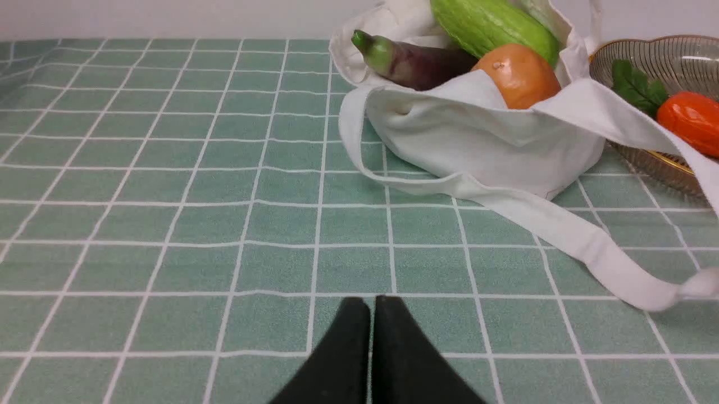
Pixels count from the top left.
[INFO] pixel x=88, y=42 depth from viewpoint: 20.5 inches
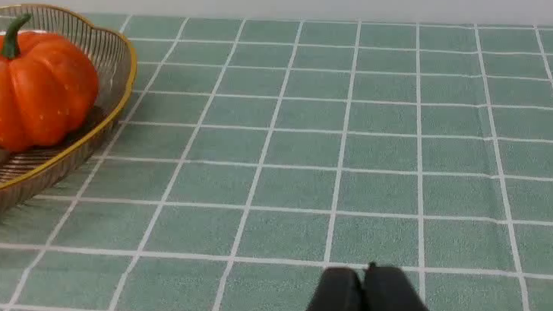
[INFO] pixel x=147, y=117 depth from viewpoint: 18.1 inches
